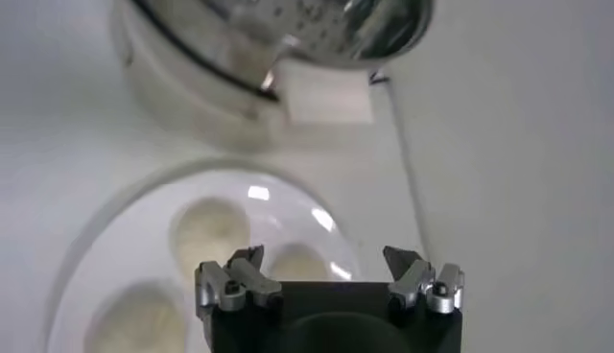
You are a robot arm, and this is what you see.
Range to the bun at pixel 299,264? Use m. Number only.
0.377

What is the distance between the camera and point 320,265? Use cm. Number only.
38.7

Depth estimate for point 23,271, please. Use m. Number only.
0.274

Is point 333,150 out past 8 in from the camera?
yes

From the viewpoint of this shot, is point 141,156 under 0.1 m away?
no

